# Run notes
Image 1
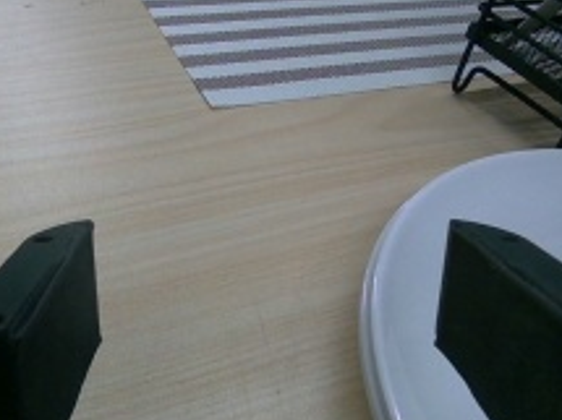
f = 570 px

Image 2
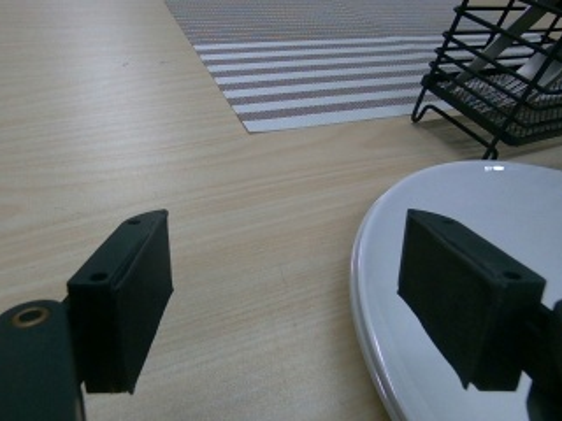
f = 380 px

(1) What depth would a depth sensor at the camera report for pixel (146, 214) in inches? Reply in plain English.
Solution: The depth of pixel (146, 214) is 3.8 inches.
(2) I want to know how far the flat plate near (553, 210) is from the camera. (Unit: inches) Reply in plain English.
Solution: The picture puts the flat plate near (553, 210) at a depth of 8.2 inches.
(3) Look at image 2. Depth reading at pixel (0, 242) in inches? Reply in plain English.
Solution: The camera sees pixel (0, 242) at a depth of 6.2 inches.
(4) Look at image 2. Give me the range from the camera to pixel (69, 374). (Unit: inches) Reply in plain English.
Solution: From the look of it, pixel (69, 374) is 1.9 inches from the camera.
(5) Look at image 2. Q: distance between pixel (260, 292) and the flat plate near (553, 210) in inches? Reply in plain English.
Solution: From pixel (260, 292) to the flat plate near (553, 210) it is 6.4 inches.
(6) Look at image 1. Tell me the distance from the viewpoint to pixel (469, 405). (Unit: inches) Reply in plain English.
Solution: From where the picture was taken, pixel (469, 405) is about 5.9 inches away.
